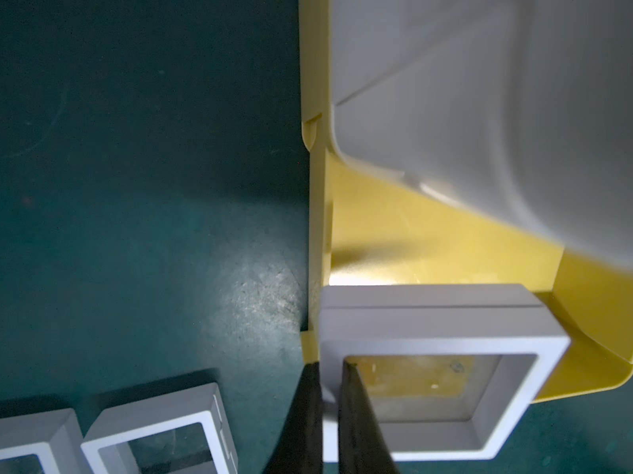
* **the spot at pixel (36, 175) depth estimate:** 0.131 m
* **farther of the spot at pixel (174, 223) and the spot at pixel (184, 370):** The spot at pixel (184, 370)
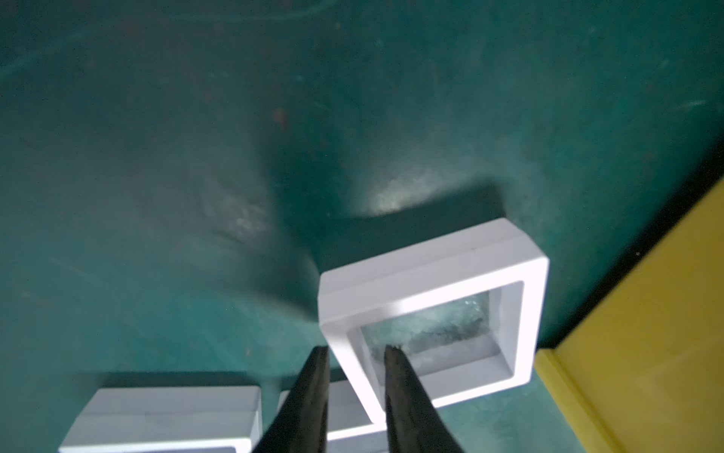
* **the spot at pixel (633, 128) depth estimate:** 0.074 m
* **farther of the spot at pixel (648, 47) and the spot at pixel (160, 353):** The spot at pixel (160, 353)
